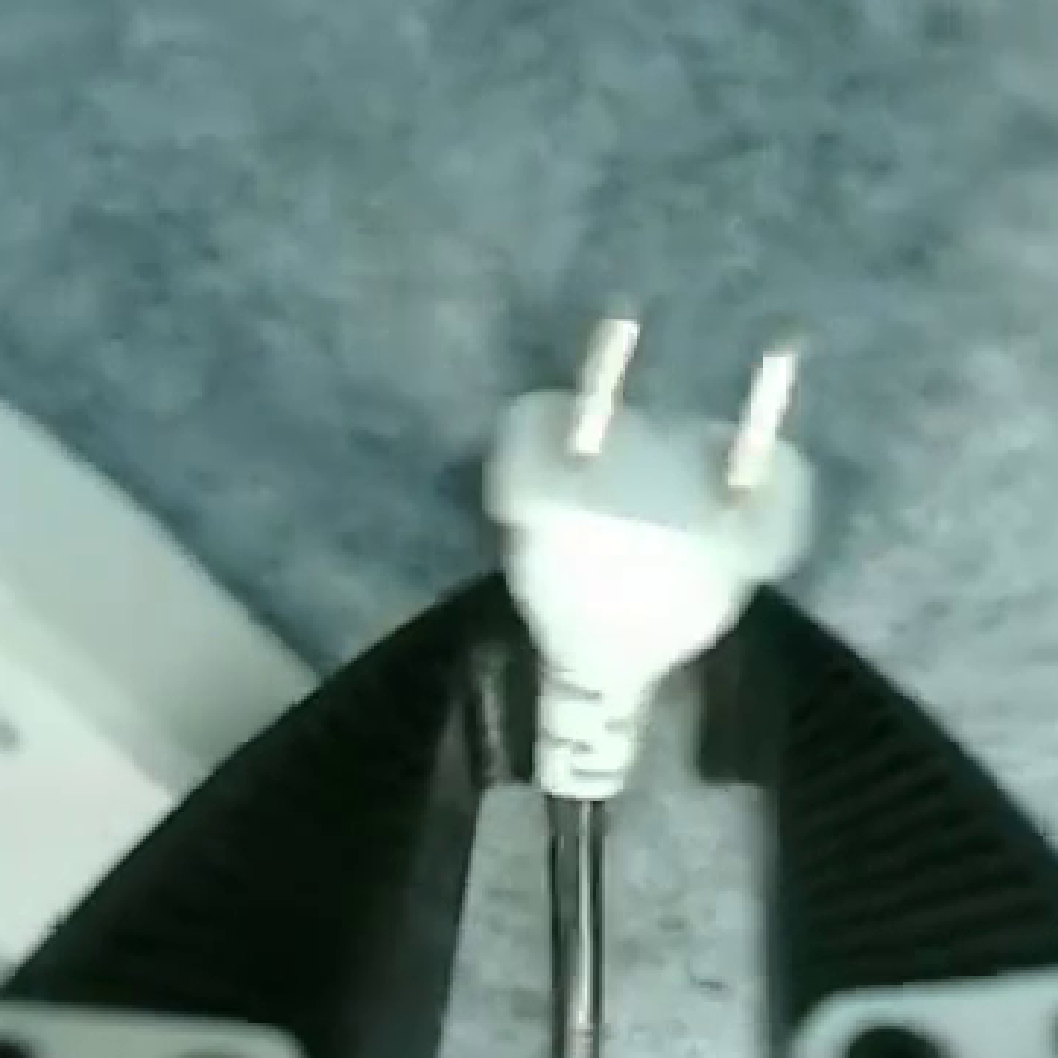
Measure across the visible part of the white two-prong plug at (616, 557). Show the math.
Actual size ≈ 2.4 cm
Endpoints: (506, 571), (807, 535)
Size in pixels = √((807 - 506)² + (571 - 535)²) = 303 px
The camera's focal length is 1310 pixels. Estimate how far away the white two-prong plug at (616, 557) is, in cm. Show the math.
Distance from the camera = focal length · actual size / size in pixels = 1310 · 2.4 / 303 = 10.4 cm
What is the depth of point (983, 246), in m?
0.098
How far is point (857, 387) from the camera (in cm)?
10.4
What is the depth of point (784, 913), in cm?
8.7
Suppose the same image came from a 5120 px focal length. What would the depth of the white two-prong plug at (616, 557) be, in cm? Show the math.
Distance from the camera = focal length · actual size / size in pixels = 5120 · 2.4 / 303 = 40.6 cm
